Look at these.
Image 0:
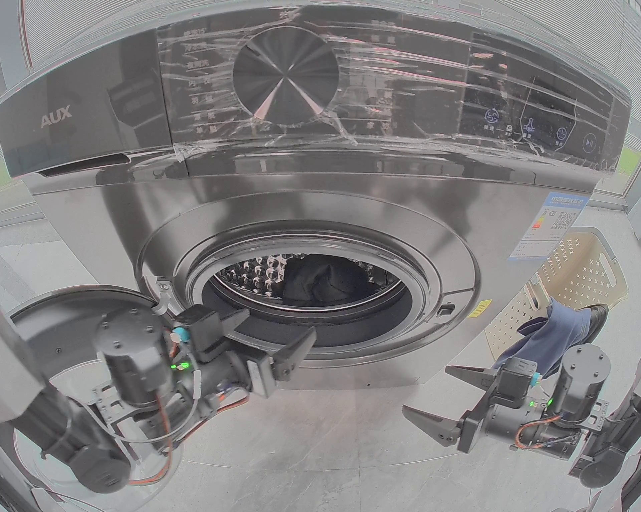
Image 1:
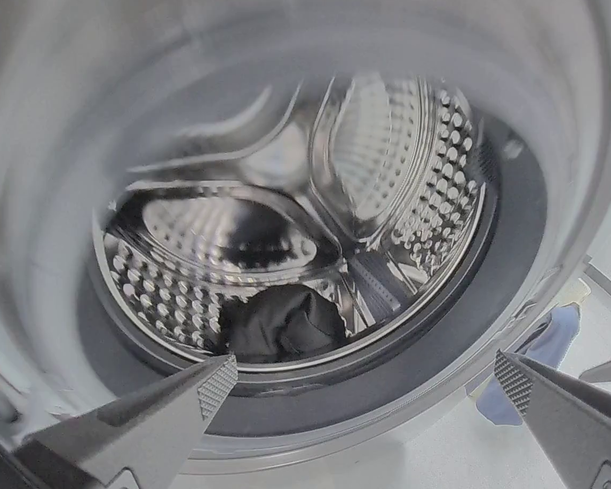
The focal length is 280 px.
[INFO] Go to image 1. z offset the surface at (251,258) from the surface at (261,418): 0.25 m
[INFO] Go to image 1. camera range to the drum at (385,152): 0.42 m
